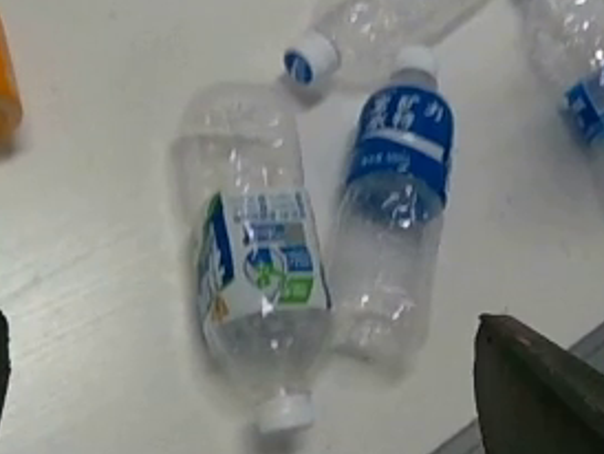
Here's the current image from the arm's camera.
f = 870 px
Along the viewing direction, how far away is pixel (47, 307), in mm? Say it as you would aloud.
Four hundred seventy millimetres.
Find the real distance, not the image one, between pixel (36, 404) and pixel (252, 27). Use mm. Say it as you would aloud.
Two hundred ninety-one millimetres.
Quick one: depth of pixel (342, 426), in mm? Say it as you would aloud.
Five hundred six millimetres.
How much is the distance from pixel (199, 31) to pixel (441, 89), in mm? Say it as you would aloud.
One hundred eighty-two millimetres.
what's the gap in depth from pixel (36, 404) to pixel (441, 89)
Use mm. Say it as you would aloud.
One hundred eighty-five millimetres.
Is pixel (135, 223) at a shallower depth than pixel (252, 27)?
Yes.
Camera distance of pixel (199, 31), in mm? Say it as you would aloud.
Five hundred seventy-six millimetres.
